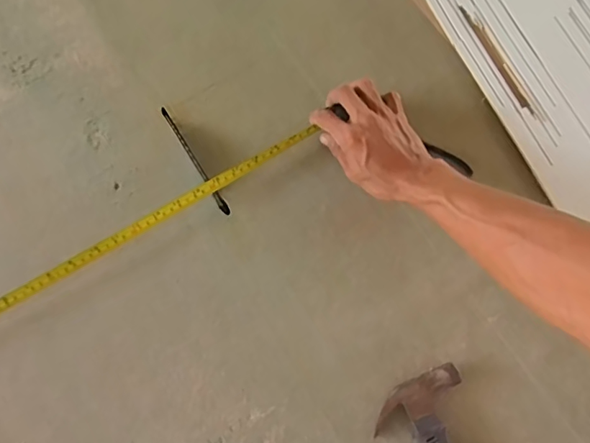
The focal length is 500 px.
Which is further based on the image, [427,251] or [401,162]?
[427,251]

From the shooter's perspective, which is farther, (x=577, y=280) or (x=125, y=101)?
(x=125, y=101)

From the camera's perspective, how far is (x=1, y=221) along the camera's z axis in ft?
1.880

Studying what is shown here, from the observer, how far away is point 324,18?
24.94 inches

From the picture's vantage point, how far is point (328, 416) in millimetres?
517

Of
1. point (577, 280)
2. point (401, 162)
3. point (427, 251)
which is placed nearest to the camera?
point (577, 280)

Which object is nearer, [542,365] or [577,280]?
[577,280]

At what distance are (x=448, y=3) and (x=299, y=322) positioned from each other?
1.439 feet

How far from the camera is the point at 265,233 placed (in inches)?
22.35

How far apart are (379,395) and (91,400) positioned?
299 mm

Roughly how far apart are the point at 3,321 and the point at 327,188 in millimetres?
377

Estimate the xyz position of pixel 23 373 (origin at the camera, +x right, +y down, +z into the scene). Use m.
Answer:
(-0.283, 0.159, 0.525)

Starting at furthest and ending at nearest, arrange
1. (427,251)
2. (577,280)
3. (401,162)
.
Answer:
(427,251)
(401,162)
(577,280)

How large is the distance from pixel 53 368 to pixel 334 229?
0.333m

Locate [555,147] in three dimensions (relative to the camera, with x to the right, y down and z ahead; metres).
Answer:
(0.299, -0.086, 0.580)

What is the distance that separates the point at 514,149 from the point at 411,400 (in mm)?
307

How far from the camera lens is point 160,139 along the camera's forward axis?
1.967ft

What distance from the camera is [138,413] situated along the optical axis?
51.9 cm

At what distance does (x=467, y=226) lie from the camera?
1.447ft

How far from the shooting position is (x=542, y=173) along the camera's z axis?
57.1 cm

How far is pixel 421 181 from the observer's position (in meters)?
0.490

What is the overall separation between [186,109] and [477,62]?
14.11 inches

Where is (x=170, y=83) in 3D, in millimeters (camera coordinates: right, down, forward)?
(-153, -168, 616)
